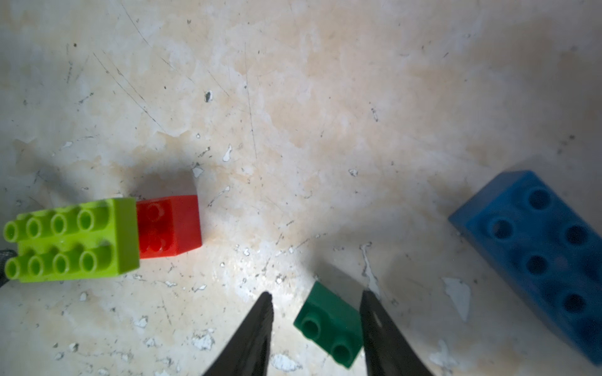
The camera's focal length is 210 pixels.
**If a scanner read the photo column by column starting from the left, which would it reach first: the blue brick at column 537, row 247 or the small dark-green brick at column 328, row 329?**
the small dark-green brick

**If the photo were read like a map with north at the top, which of the blue brick at column 537, row 247 or the small dark-green brick at column 328, row 329 would be further north?**
the blue brick

**To bring the small dark-green brick at column 328, row 329 into the middle of the view after focusing on the blue brick at column 537, row 247, should I tell the operator to pan left or right?**
left

